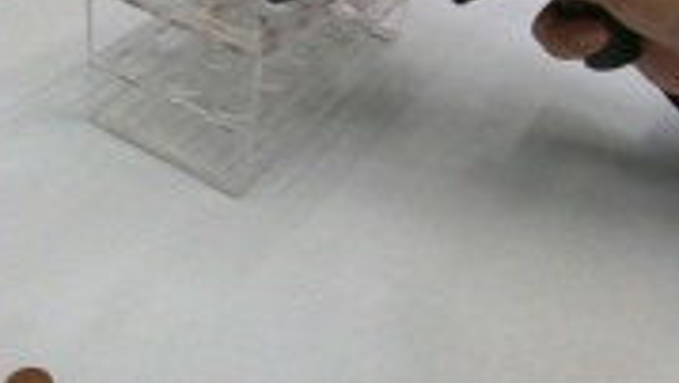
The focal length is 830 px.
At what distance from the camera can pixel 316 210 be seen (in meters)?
0.337

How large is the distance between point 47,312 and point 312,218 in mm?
108

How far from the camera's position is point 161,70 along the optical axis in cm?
38.0

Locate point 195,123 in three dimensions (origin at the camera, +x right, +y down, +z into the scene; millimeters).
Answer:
(-65, -31, 362)

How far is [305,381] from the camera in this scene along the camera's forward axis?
278 millimetres

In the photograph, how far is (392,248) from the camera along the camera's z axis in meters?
0.329

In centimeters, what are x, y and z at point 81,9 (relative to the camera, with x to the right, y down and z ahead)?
(-13.6, -9.6, 41.8)

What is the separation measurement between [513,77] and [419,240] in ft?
0.457

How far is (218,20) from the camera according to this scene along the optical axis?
0.975ft

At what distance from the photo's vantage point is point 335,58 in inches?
16.36

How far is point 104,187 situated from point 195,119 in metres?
0.056

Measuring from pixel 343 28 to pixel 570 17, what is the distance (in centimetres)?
14.1

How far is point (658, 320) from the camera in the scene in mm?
323

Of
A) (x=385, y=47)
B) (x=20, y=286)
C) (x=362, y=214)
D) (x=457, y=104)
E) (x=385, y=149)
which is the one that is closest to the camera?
(x=20, y=286)

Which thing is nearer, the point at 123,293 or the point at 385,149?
the point at 123,293

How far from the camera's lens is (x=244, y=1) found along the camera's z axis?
31.5 cm

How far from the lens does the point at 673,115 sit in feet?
1.398

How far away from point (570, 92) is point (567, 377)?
0.178 metres

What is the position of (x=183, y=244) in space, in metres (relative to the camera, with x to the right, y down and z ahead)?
(-0.059, 0.020, 0.312)

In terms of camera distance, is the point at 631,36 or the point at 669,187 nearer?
the point at 631,36

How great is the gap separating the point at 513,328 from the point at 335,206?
0.083 metres

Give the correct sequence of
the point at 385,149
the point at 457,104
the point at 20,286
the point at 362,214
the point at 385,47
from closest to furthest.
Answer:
the point at 20,286, the point at 362,214, the point at 385,149, the point at 457,104, the point at 385,47

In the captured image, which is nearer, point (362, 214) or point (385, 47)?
point (362, 214)
